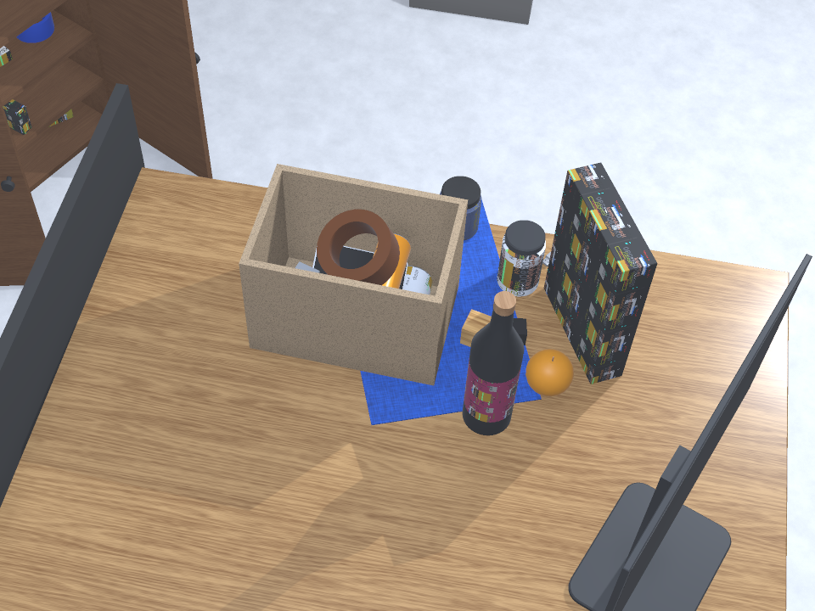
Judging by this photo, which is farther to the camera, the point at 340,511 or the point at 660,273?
the point at 660,273

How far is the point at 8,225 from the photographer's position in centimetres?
270.7

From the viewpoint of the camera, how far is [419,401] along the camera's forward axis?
76.64 inches

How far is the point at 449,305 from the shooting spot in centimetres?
195.3

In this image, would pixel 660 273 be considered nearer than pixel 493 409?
No

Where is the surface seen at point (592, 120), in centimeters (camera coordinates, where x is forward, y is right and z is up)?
(324.9, 48.1, 47.8)

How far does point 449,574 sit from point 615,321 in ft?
1.441

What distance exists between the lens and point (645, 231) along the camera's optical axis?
3.039m

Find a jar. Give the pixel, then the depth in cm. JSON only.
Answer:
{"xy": [521, 258], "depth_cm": 198.3}

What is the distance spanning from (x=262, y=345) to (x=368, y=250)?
23.1 centimetres

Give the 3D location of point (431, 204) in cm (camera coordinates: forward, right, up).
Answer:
(191.1, 3.7, 15.3)

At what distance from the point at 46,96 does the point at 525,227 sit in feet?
4.978

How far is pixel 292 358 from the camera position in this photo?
6.522 feet

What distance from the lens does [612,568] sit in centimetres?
178.6

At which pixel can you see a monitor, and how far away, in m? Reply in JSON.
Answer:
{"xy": [690, 531], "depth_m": 1.823}

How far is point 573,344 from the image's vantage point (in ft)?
6.591

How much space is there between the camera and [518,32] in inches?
135.26

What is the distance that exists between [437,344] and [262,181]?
1338 mm

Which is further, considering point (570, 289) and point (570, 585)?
point (570, 289)
